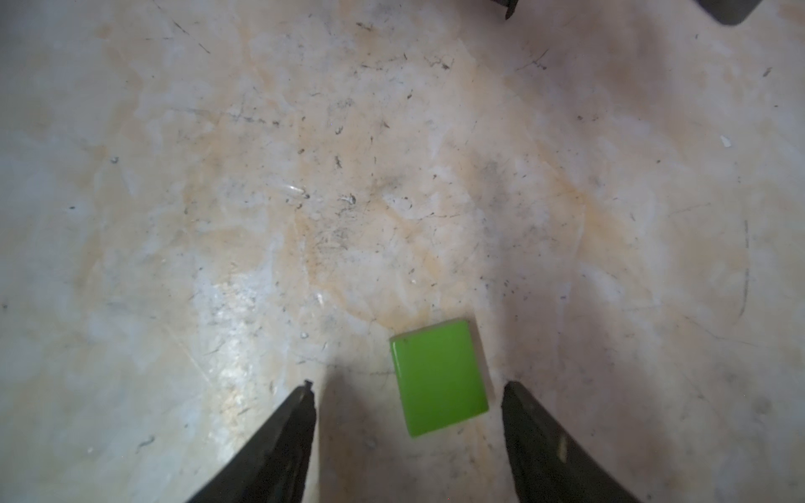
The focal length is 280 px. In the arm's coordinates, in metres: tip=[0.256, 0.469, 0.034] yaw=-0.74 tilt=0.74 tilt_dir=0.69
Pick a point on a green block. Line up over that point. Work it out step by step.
Green block: pixel (439, 376)
Spot straight below the gripper: (405, 408)
Error right in the picture ≈ 0.012 m
Error up in the picture ≈ 0.009 m
Picture right, in the arm's axes = (cos(yaw), sin(yaw)) = (cos(-0.74), sin(-0.74)) = (0.738, -0.674)
Picture up, in the arm's axes = (-sin(yaw), cos(yaw)) = (0.674, 0.738)
Move = error right × picture right + error up × picture up = 0.012 × (0.738, -0.674) + 0.009 × (0.674, 0.738) = (0.015, -0.001) m
Goal = tip + move = (0.256, 0.469) + (0.015, -0.001) = (0.271, 0.468) m
Distance to move = √(0.015² + (-0.001)²) = 0.015 m
Lined up before moving (within 0.02 m)? 0.015 < 0.02, so yes
